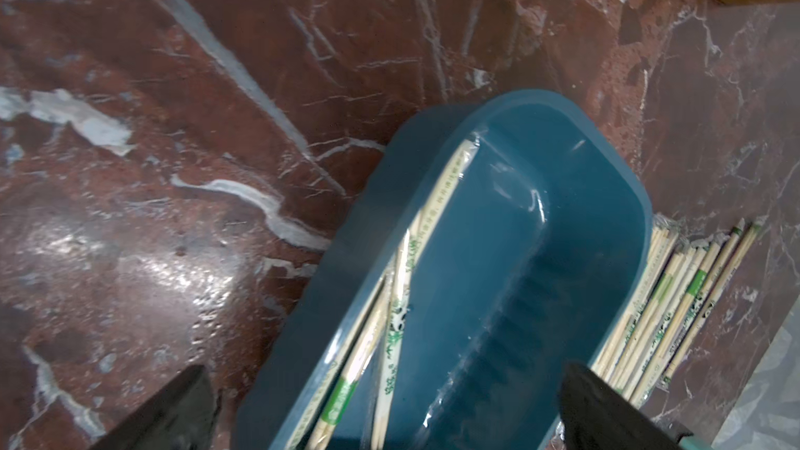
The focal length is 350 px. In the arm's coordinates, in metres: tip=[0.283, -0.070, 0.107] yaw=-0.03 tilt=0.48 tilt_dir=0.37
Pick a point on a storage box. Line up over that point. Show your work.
Storage box: pixel (509, 251)
Going straight down, the gripper lands at: (346, 316)
Offset right in the image ≈ 0.135 m
Offset up in the image ≈ -0.033 m (measured in the arm's xy plane; from this camera angle, the point appears above the landing spot)
Image right, in the arm's axes = (cos(yaw), sin(yaw)) = (cos(-0.03), sin(-0.03)) = (1.000, -0.030)
Image up, in the arm's axes = (-sin(yaw), cos(yaw)) = (0.030, 1.000)
Move = offset right * image right + offset up * image up = 0.135 * (1.000, -0.030) + (-0.033) * (0.030, 1.000) = (0.134, -0.037) m
New position = tip + move = (0.283, -0.070) + (0.134, -0.037) = (0.417, -0.107) m
Distance to move = sqrt(0.134^2 + (-0.037)^2) = 0.139 m
Lined up to begin with (within 0.02 m)? 0.139 >= 0.02, so no
